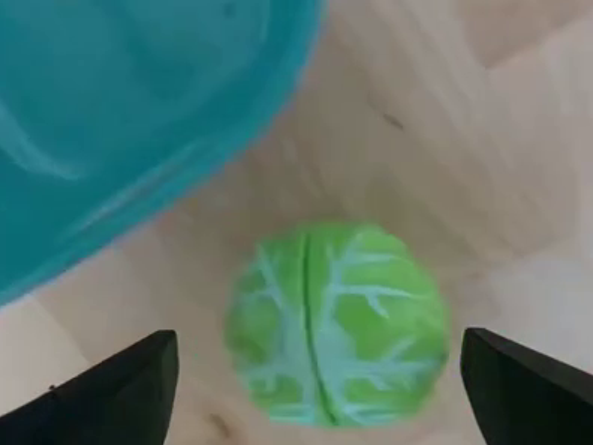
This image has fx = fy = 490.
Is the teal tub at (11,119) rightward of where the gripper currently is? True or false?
false
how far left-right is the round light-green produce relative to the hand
right: 4 mm
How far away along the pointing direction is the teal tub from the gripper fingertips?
32 mm
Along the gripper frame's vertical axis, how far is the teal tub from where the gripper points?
up: 48 mm
